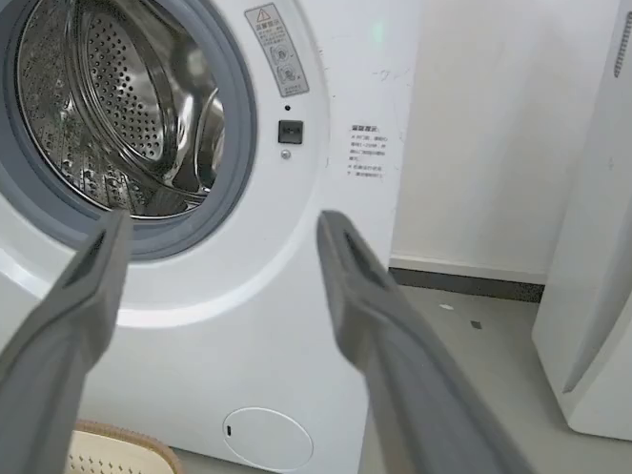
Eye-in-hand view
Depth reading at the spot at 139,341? 55.1 cm
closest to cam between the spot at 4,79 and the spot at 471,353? the spot at 4,79
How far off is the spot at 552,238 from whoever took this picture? 99.5 cm
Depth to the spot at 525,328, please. 98.9 cm
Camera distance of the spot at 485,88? 88.2 cm
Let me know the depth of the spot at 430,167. 95.7 cm
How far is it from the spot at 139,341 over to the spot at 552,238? 79.9 cm
